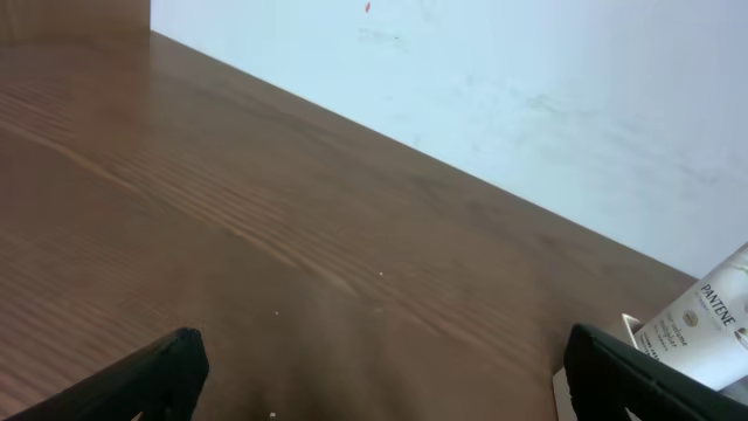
Operator: How far in the gripper's pointing direction does the Pantene tube lie beyond the fingertips in centimetres? Roughly is fine. Answer in a sentence.
Robot: The Pantene tube is 10 cm ahead.
Operator: From the jaws, how far left or right is the Pantene tube in centimetres? Roughly is fine. Answer in a sentence.
Robot: My estimate is 19 cm right.
